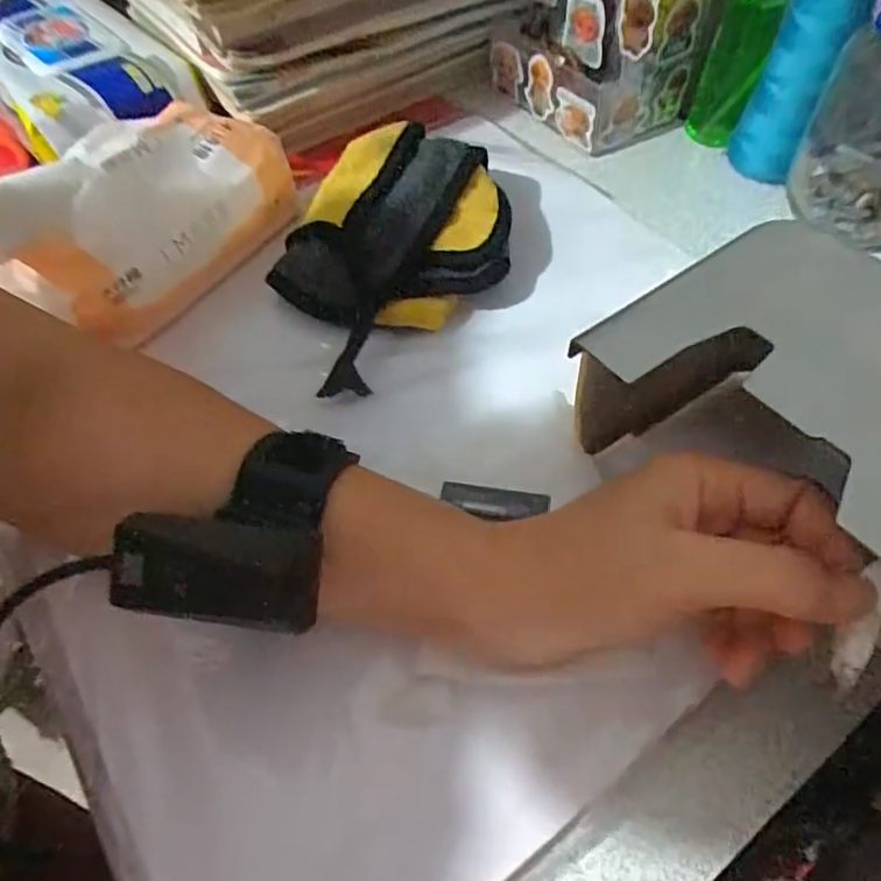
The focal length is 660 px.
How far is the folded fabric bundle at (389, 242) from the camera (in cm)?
36.8
